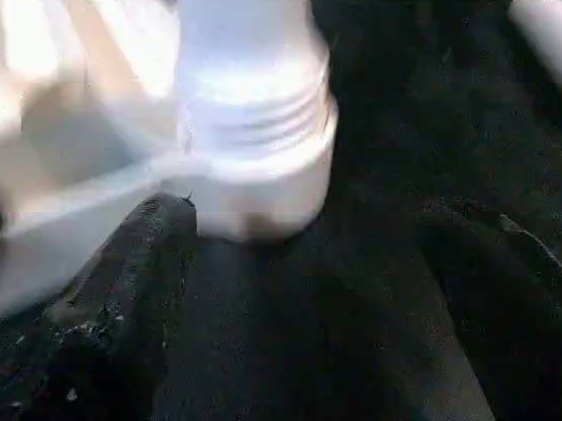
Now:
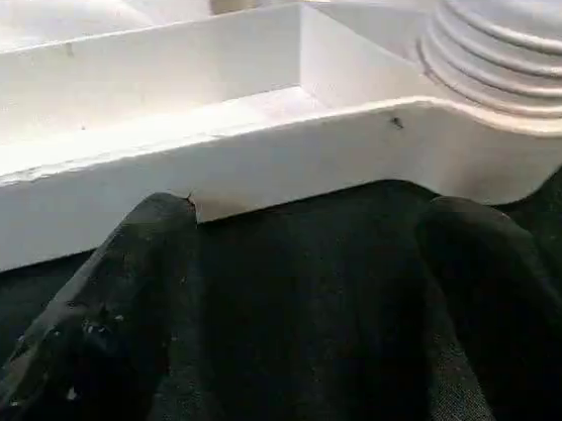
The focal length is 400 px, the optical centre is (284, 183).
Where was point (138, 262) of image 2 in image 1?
on the gripper
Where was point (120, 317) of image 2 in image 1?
on the gripper
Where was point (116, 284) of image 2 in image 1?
on the gripper
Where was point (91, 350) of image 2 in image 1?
on the gripper
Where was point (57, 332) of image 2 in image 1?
on the gripper
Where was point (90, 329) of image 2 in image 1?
on the gripper
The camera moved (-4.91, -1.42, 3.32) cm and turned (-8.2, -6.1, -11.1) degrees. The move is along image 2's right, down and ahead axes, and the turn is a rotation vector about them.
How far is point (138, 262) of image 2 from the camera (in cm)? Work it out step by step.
In image 1: it moves with the camera, so can't triangulate
Depth ≈ 7.1 cm
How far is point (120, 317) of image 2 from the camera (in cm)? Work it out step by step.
In image 1: it moves with the camera, so can't triangulate
Depth ≈ 6.2 cm
